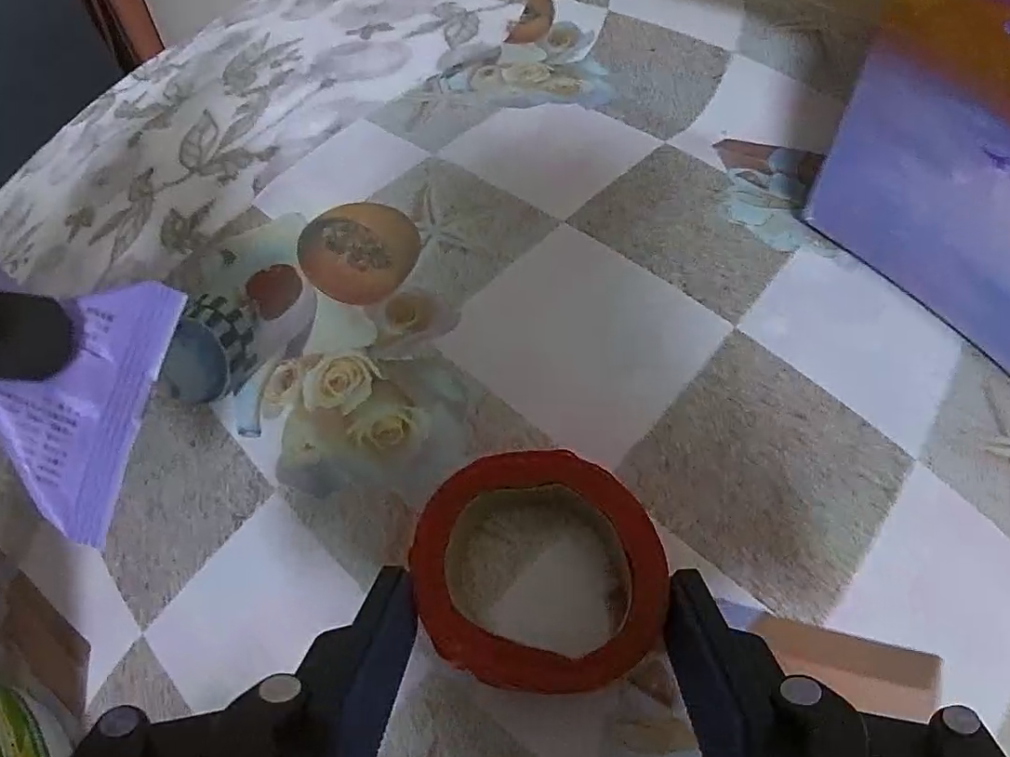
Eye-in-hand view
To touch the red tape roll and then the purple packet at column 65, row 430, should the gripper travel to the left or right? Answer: left
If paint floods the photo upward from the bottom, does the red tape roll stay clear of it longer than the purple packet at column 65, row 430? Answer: no
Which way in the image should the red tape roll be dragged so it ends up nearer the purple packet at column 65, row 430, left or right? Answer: left
